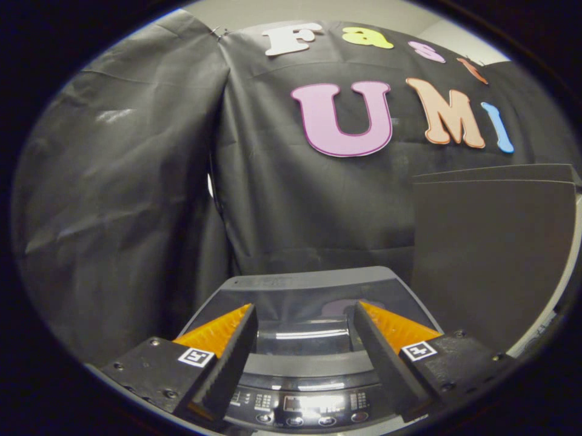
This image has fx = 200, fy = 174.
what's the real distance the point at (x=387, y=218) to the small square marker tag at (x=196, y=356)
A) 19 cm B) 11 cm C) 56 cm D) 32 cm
C
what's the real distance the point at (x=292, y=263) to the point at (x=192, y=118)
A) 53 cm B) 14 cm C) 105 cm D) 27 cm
A
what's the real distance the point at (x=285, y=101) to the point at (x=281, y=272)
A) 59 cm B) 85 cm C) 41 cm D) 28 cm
A
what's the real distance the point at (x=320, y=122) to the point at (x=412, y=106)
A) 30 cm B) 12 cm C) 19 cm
A
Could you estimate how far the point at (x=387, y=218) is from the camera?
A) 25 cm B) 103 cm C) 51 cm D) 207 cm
C
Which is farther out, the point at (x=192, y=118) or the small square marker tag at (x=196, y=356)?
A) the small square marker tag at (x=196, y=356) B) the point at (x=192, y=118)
B
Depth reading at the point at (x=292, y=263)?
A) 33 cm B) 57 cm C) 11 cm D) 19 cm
B
